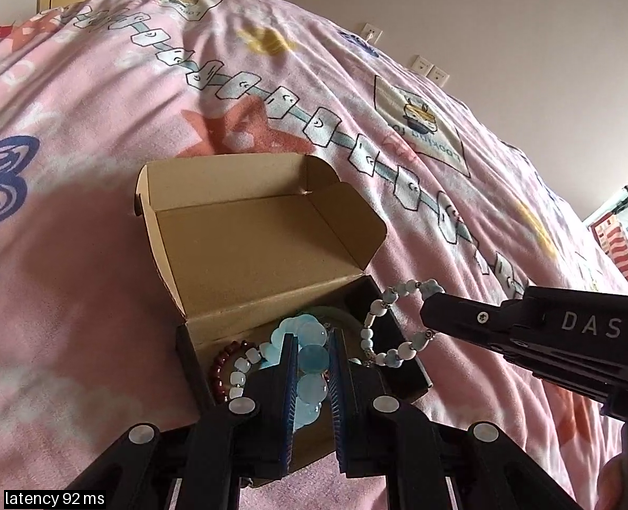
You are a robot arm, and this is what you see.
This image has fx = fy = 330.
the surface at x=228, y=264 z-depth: 8 in
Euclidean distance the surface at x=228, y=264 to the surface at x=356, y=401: 6 in
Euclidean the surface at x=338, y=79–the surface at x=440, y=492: 21 in
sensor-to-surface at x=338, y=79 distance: 18 in
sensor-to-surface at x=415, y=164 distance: 16 in
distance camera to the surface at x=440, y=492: 2 in
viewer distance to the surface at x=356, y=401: 3 in
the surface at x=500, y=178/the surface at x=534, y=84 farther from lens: The surface at x=534, y=84
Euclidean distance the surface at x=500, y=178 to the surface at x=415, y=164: 8 in
